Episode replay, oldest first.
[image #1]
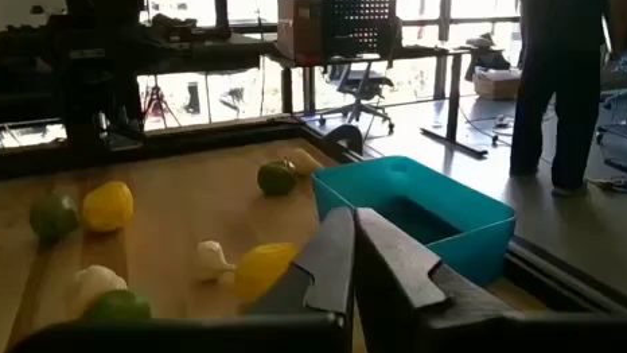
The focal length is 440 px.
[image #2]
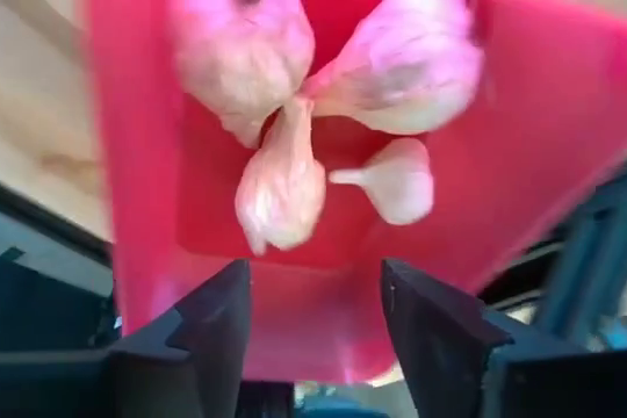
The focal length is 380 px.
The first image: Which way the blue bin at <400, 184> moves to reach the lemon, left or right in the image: left.
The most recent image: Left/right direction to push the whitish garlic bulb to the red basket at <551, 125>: right.
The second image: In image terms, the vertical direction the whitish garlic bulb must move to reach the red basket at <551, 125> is down.
